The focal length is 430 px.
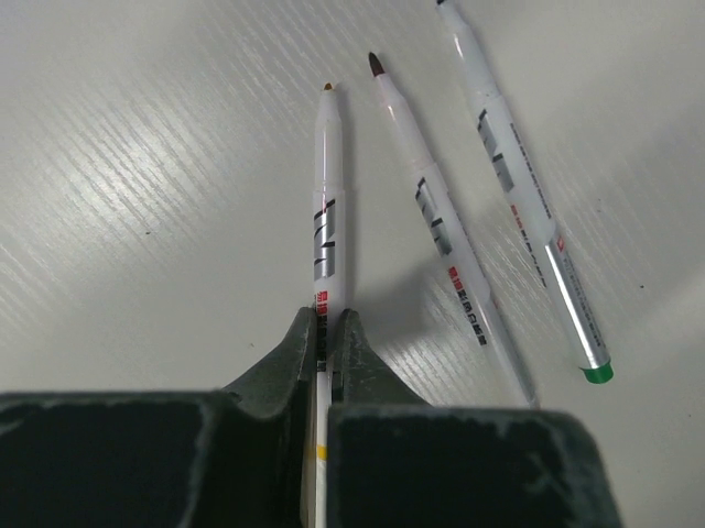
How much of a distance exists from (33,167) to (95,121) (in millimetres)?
28

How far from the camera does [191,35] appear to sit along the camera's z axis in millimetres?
126

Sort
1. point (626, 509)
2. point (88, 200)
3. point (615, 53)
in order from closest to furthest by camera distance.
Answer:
point (615, 53) < point (88, 200) < point (626, 509)

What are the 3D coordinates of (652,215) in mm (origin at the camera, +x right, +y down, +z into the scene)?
(93, -16, 132)

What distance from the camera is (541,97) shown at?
124mm

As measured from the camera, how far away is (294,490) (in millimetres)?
64

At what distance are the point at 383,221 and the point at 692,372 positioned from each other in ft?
0.389

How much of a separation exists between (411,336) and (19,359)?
149 millimetres

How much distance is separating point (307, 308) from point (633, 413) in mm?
122

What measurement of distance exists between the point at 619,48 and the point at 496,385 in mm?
111

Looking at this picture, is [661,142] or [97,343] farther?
[97,343]

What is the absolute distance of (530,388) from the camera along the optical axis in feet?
0.491

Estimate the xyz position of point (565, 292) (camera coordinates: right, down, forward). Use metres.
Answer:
(0.067, 0.008, 0.134)

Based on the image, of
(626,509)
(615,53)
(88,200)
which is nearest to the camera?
(615,53)

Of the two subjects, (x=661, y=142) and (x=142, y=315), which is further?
(x=142, y=315)

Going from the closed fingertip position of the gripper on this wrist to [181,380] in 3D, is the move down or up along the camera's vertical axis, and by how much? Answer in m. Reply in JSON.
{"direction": "down", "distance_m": 0.024}

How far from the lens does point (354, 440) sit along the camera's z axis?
0.107 ft

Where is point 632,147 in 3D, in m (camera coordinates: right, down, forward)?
(0.084, -0.035, 0.127)

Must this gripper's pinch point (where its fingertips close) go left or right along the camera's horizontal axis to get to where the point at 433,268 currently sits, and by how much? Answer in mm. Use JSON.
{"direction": "right", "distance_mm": 26}

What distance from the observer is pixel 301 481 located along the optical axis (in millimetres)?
66

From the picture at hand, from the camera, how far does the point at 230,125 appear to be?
0.436 feet

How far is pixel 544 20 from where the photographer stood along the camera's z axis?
0.389 ft

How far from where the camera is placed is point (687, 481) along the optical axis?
16.0 centimetres

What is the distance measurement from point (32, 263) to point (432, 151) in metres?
0.143

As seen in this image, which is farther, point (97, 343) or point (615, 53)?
point (97, 343)

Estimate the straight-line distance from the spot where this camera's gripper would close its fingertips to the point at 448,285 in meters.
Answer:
0.034

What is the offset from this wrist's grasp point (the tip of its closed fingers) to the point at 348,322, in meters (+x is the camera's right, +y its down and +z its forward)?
(-0.002, -0.002, -0.023)
